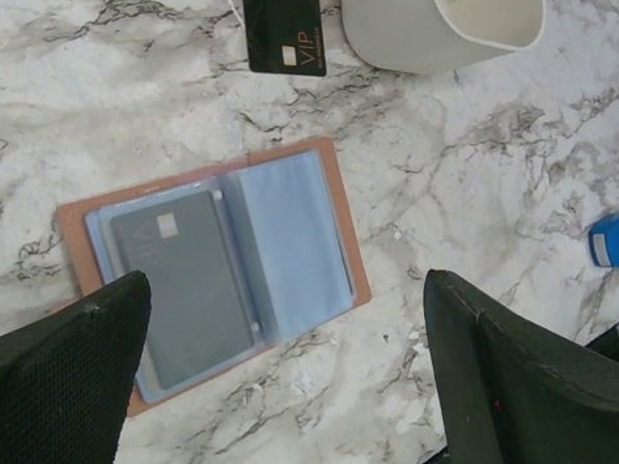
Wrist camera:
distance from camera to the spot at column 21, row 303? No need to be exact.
247 mm.
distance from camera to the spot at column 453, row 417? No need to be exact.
124 mm.
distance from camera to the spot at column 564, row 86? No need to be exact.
492 mm.
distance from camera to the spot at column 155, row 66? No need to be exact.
283 mm.
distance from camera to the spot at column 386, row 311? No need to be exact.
365 mm.
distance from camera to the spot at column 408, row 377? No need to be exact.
375 mm.
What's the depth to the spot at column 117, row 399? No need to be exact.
123 mm.
